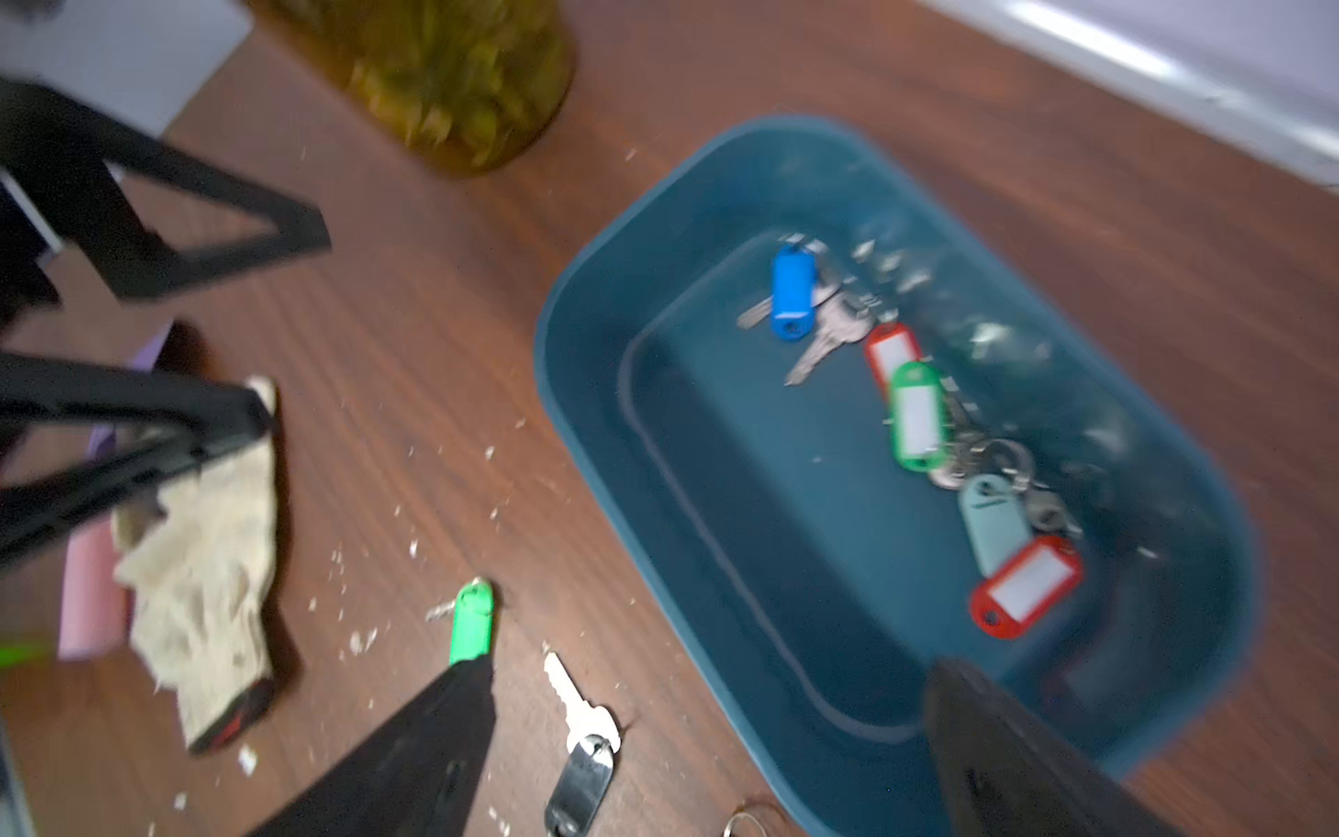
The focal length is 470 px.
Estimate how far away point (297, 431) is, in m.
0.306
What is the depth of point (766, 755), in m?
0.147
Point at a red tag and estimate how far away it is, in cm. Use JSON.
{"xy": [1015, 597], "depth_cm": 19.0}
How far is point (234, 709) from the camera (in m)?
0.258
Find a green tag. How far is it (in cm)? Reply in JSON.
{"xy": [918, 416], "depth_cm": 21.3}
